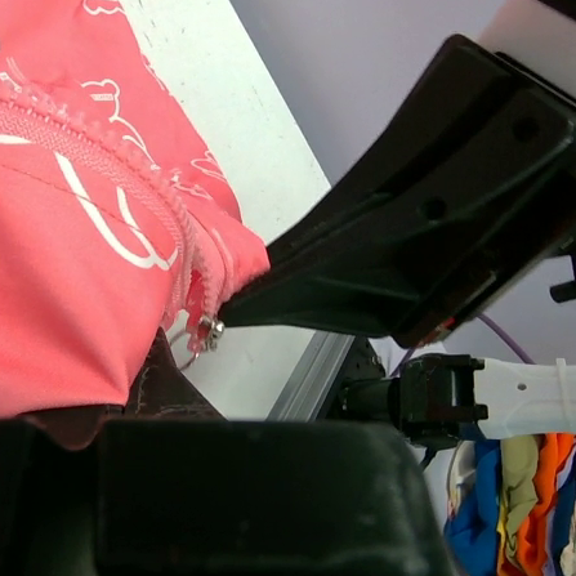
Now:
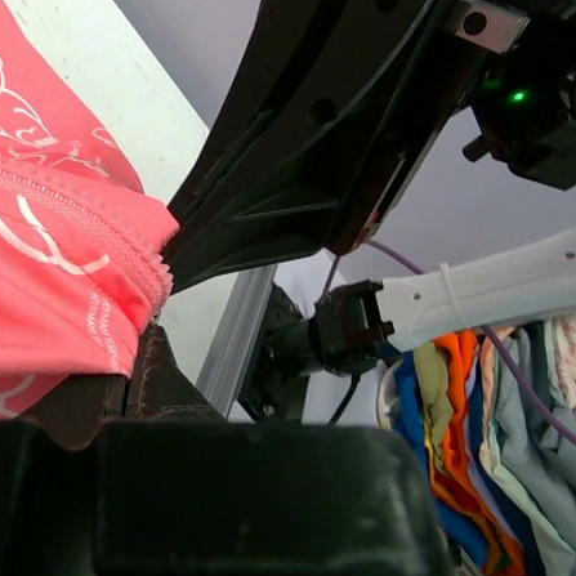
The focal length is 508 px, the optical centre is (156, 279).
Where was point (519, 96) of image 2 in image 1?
moved
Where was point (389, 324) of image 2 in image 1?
[483, 407]
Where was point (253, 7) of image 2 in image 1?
[385, 40]
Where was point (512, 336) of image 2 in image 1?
out of view
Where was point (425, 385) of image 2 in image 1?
[509, 465]
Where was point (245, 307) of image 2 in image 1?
[324, 352]
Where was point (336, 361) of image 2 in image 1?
[413, 431]
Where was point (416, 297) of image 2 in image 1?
[521, 387]
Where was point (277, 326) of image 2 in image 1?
[355, 378]
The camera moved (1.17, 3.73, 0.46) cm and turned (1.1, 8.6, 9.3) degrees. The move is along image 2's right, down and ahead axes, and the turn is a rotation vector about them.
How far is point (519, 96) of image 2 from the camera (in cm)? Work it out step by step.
Match in image 1: it moved, so can't triangulate
Depth ~ 17.1 cm
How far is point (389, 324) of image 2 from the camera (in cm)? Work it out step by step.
Match in image 1: (483, 407)
Lens distortion: small
Without the rotation = (483, 407) rotated by (-1.1, -8.6, -9.3) degrees = (401, 362)
Shift in y = 362 - 324 = 38 px
Pixels from centre = 362 - 279 = 83 px
Depth = (focal length * move down - pixels from centre * move ahead) / shift = (508 * 3.73 - 83 * 0.46) / 38 = (1894.84 - 38.18) / 38 = 1856.66 / 38 = 48.9 cm
